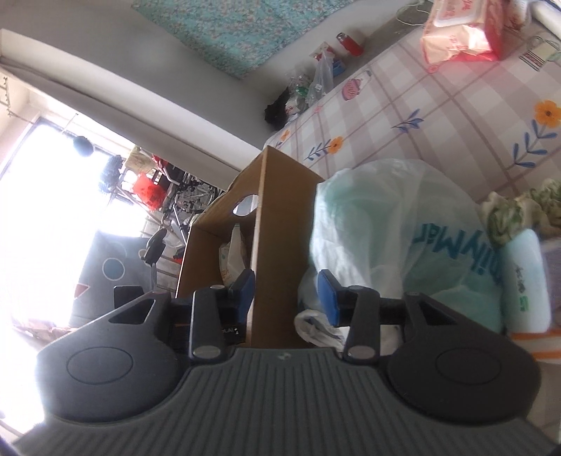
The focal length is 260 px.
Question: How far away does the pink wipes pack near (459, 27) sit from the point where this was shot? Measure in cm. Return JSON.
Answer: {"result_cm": 22.0}

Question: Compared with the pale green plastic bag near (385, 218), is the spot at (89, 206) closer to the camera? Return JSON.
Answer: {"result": false}

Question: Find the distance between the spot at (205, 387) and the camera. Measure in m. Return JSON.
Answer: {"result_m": 0.045}

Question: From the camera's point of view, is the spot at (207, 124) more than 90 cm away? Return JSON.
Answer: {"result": true}

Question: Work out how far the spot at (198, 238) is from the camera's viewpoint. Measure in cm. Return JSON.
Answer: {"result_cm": 56.6}

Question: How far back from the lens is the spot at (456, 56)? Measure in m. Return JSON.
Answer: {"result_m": 0.253}

